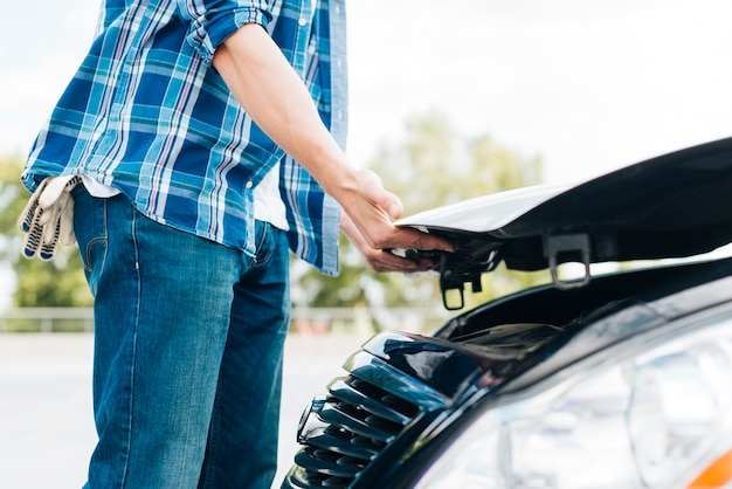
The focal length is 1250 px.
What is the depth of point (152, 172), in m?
1.81
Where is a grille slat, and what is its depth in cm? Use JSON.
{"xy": [370, 403], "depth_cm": 161.4}
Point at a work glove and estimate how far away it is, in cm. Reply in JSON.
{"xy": [49, 217], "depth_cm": 187.5}
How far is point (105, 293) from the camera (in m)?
1.80
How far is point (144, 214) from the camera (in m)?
1.79
